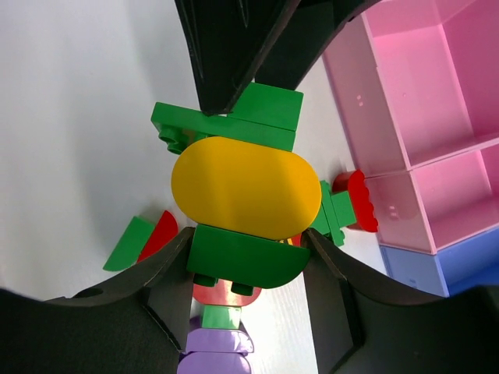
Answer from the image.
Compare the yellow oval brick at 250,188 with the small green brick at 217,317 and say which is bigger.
The yellow oval brick.
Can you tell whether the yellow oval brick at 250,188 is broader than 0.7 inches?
Yep.
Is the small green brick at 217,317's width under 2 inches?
Yep.
